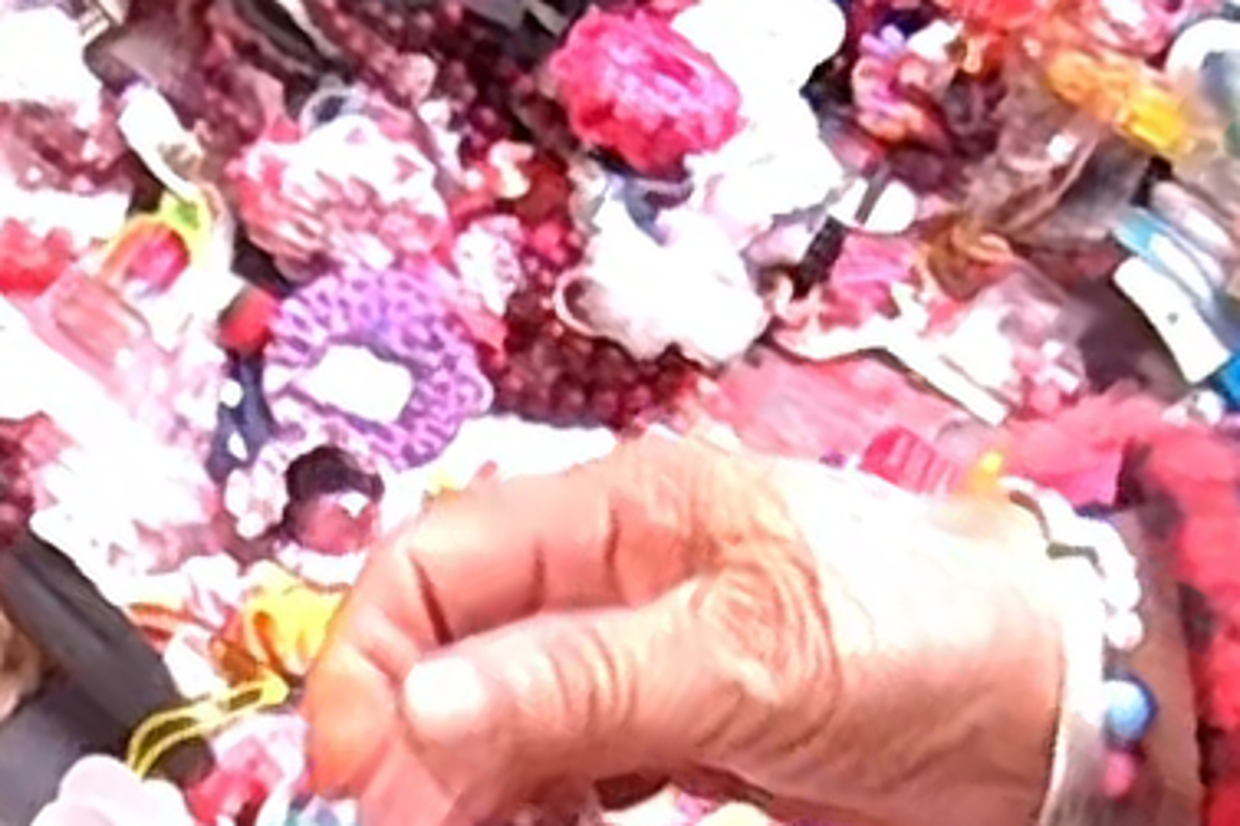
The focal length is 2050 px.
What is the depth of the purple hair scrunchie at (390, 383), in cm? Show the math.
Edges: (260, 386), (493, 386)
Actual size ≈ 10.9 cm
Size in pixels = 493 − 260 = 233 px
Distance = focal length × actual size ÷ size in pixels = 2050 × 10.9 ÷ 233 = 95.9 cm
